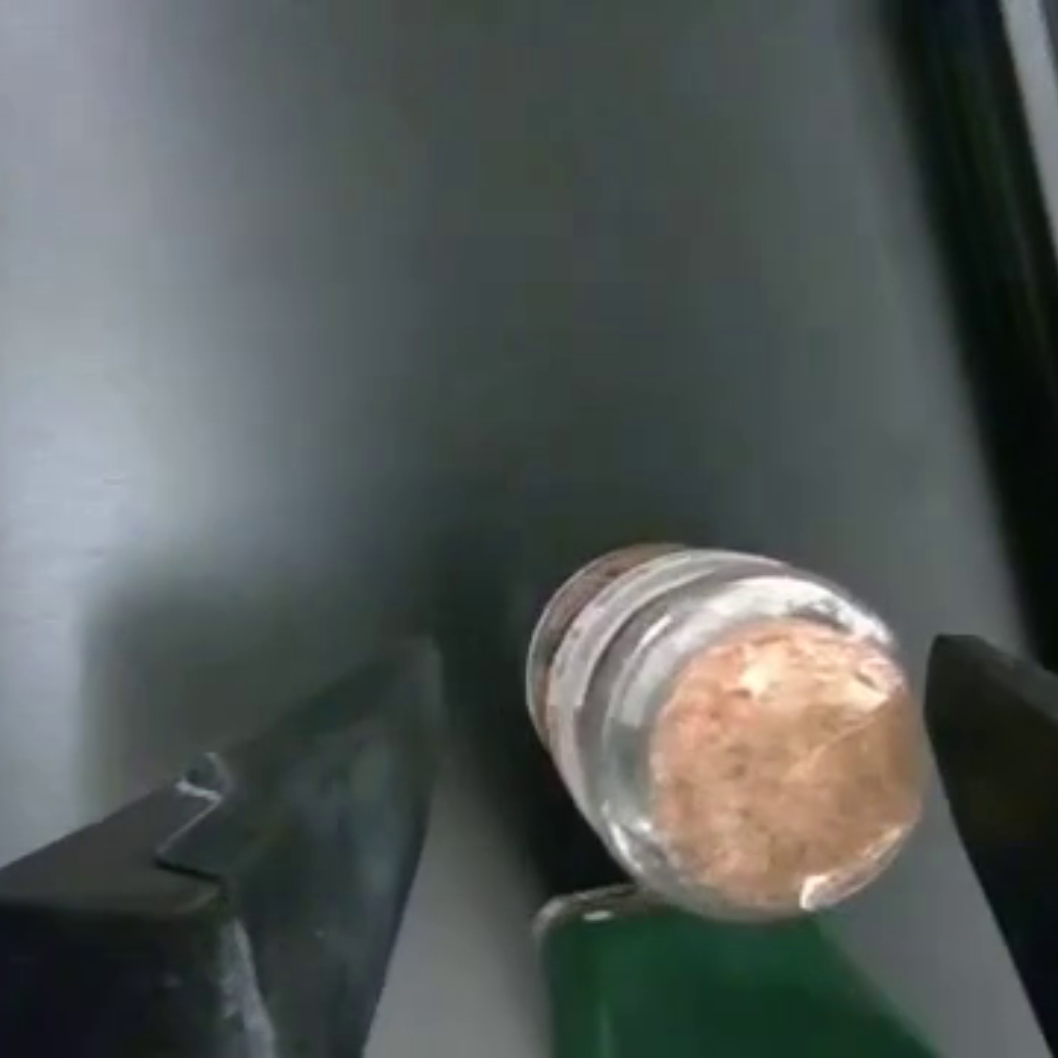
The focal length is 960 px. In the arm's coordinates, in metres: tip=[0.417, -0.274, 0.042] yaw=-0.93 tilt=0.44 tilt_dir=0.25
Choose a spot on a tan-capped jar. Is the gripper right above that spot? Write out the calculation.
Tan-capped jar: pixel (730, 733)
Where the gripper would land: (703, 686)
Offset right in the image ≈ 0.001 m
Offset up in the image ≈ -0.004 m
Image right, in the arm's axes = (cos(yaw), sin(yaw)) = (cos(-0.93), sin(-0.93)) = (0.598, -0.802)
Image up, in the arm's axes = (-sin(yaw), cos(yaw)) = (0.802, 0.598)
Move = offset right * image right + offset up * image up = 0.001 * (0.598, -0.802) + (-0.004) * (0.802, 0.598) = (-0.003, -0.003) m
Goal = tip + move = (0.417, -0.274) + (-0.003, -0.003) = (0.414, -0.277) m
Distance to move = sqrt((-0.003)^2 + (-0.003)^2) = 0.004 m
Lined up (within 0.02 m)? 0.004 < 0.02, so yes
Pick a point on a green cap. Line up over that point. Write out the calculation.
Green cap: pixel (692, 985)
Where the gripper would land: (703, 686)
Offset right in the image ≈ 0.004 m
Offset up in the image ≈ -0.043 m
Image right, in the arm's axes = (cos(yaw), sin(yaw)) = (cos(-0.93), sin(-0.93)) = (0.598, -0.802)
Image up, in the arm's axes = (-sin(yaw), cos(yaw)) = (0.802, 0.598)
Move = offset right * image right + offset up * image up = 0.004 * (0.598, -0.802) + (-0.043) * (0.802, 0.598) = (-0.032, -0.029) m
Goal = tip + move = (0.417, -0.274) + (-0.032, -0.029) = (0.385, -0.303) m
Distance to move = sqrt((-0.032)^2 + (-0.029)^2) = 0.043 m
Already lined up (within 0.02 m)? 0.043 >= 0.02, so no
